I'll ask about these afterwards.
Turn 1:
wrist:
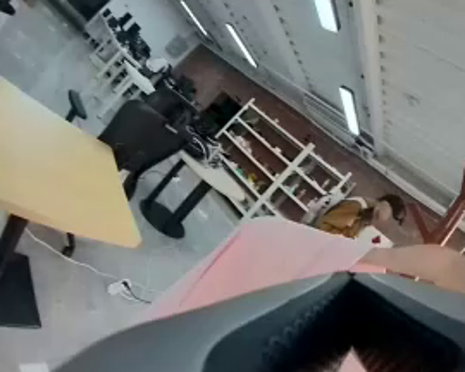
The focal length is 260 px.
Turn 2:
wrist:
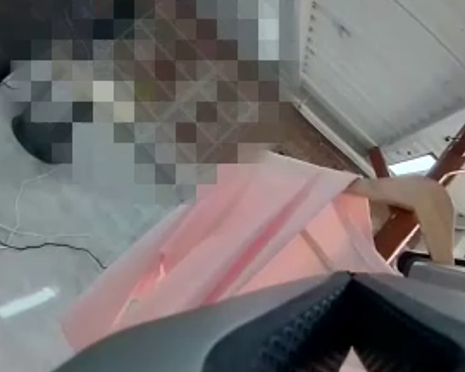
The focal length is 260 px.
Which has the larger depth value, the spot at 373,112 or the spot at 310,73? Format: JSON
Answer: {"value": "spot at 310,73"}
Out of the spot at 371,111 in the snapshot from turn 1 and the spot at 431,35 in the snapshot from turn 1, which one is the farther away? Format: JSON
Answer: {"value": "spot at 371,111 in the snapshot from turn 1"}
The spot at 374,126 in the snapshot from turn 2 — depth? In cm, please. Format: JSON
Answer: {"value_cm": 354}
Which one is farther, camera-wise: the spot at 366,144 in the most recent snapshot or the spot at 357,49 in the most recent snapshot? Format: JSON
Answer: {"value": "spot at 366,144 in the most recent snapshot"}
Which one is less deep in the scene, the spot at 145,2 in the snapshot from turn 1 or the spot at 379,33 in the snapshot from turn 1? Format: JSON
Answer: {"value": "spot at 379,33 in the snapshot from turn 1"}
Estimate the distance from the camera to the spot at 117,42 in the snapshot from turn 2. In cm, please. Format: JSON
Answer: {"value_cm": 367}
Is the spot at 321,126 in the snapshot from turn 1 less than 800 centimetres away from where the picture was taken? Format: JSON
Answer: {"value": true}
